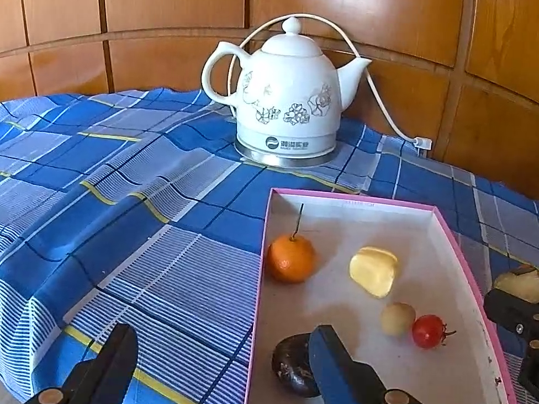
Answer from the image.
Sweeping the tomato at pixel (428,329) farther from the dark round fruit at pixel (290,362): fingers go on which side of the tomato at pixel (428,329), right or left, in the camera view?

Left.

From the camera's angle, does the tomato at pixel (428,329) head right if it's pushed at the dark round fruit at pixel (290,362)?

No.

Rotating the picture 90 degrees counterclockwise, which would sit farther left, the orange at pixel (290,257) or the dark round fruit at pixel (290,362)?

The orange.

